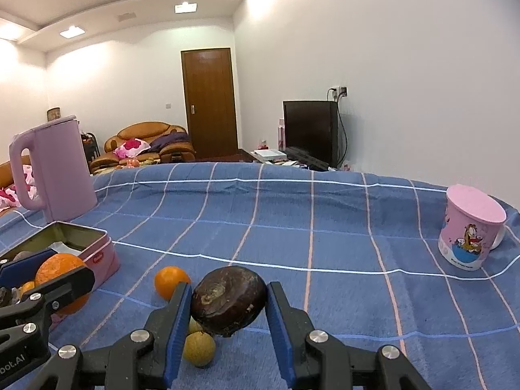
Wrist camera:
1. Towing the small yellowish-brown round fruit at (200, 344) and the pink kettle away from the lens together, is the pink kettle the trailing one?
no
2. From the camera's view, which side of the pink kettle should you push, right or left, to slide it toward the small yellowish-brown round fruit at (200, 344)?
left
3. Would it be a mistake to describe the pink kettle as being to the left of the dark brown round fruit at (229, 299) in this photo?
no
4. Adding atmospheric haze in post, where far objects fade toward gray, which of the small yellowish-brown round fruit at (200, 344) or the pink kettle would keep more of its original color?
the small yellowish-brown round fruit
